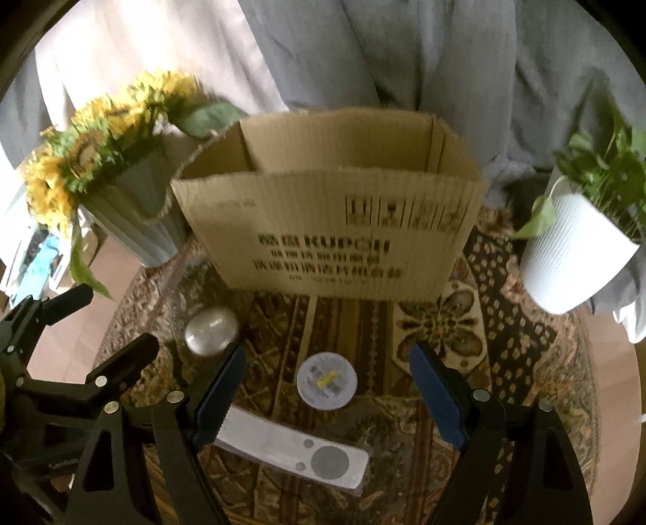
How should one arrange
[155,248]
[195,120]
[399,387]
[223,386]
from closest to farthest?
[223,386]
[399,387]
[195,120]
[155,248]

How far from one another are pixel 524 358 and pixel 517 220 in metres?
0.214

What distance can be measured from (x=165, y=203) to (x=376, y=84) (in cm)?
29.8

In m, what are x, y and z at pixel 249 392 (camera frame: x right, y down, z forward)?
(-0.071, 0.107, 0.206)

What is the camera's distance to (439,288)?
8.68 inches

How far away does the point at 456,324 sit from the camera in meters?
0.229

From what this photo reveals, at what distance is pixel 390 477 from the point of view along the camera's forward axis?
15.0 centimetres

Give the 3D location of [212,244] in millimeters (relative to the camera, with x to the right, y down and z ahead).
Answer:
(-103, -31, 209)

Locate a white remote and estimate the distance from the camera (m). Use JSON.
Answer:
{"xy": [298, 448], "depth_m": 0.165}

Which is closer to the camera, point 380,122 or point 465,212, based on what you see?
point 465,212

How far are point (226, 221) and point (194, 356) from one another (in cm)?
15.0

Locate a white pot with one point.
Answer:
(573, 258)

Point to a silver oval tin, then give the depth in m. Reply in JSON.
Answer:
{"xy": [211, 330], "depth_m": 0.220}

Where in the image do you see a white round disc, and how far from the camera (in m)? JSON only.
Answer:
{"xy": [327, 382], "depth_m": 0.192}

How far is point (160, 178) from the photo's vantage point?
240 mm

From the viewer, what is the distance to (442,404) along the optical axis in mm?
74

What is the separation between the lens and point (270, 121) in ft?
0.786

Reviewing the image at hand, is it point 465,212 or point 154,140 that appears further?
point 154,140

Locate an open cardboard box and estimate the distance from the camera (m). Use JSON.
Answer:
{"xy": [323, 225], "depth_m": 0.175}

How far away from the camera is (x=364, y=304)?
254 millimetres

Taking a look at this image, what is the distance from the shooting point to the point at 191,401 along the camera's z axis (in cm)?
6.7

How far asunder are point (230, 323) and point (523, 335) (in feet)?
1.036
